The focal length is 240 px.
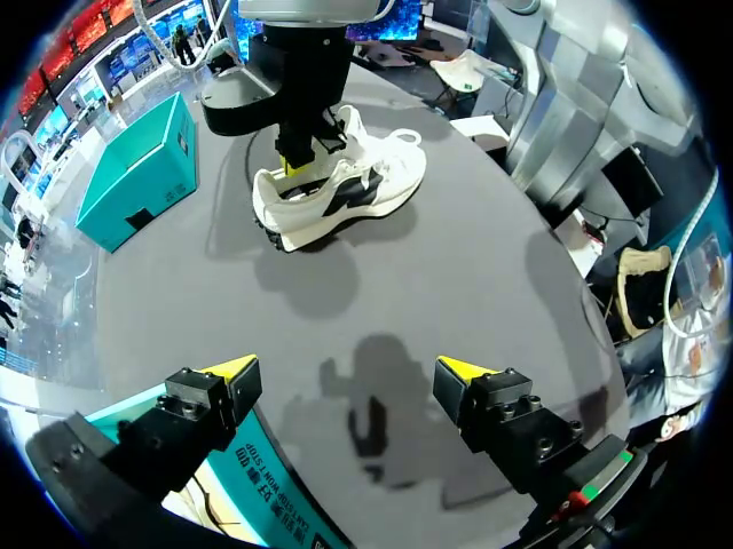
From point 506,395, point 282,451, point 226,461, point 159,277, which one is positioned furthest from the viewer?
point 159,277

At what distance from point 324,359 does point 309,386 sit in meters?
0.041

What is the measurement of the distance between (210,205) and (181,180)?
95 mm

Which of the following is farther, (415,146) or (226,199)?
(226,199)

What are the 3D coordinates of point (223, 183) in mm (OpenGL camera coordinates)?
(-274, 182, -415)

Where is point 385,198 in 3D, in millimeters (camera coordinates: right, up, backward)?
(40, 112, -352)

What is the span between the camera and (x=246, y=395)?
8.5 cm

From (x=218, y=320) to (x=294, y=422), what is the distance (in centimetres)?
18.3

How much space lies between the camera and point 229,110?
0.116 metres

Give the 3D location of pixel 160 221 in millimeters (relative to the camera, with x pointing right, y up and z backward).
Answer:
(-427, 112, -386)

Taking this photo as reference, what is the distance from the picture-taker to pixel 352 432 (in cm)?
25.9

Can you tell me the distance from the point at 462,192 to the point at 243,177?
422 millimetres

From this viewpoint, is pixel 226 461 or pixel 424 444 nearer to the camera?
pixel 226 461

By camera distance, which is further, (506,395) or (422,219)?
(422,219)

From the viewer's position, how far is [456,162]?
431 mm

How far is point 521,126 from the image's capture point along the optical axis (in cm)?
57.7

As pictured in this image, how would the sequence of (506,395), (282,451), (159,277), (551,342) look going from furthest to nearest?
(159,277)
(551,342)
(282,451)
(506,395)

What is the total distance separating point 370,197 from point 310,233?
0.101 meters

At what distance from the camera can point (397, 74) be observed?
2.104 m

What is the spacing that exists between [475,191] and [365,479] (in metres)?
0.506

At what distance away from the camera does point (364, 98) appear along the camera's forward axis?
531 mm

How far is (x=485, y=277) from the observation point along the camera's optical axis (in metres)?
0.338

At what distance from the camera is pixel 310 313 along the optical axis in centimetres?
31.9
